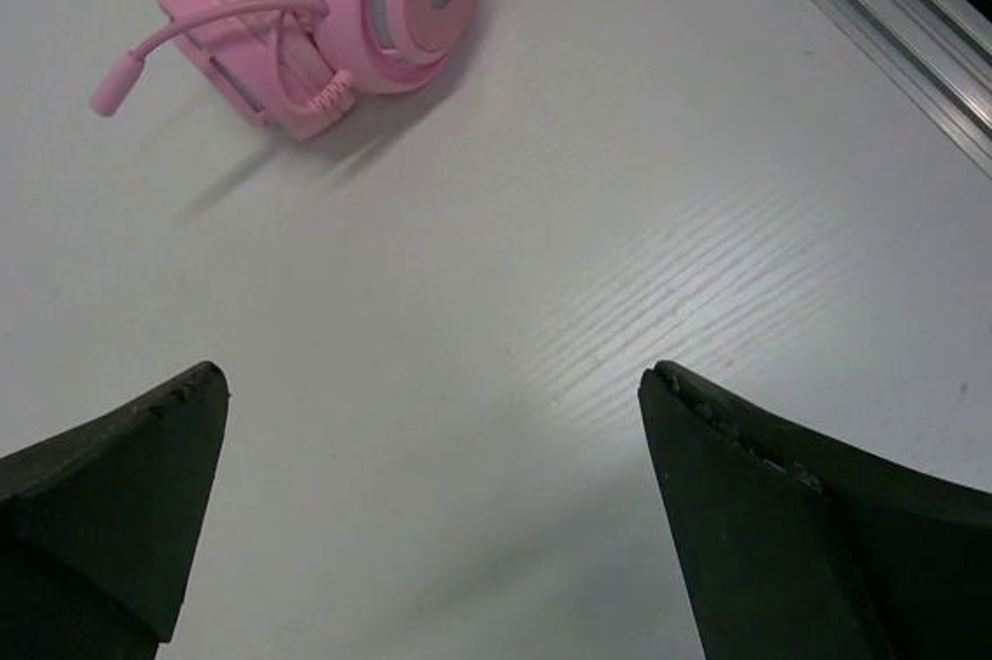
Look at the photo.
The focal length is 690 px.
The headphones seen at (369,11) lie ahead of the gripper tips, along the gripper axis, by 18.8 cm.
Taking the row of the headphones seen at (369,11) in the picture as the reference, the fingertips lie below it.
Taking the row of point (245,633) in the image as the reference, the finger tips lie above it.
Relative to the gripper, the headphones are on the left.
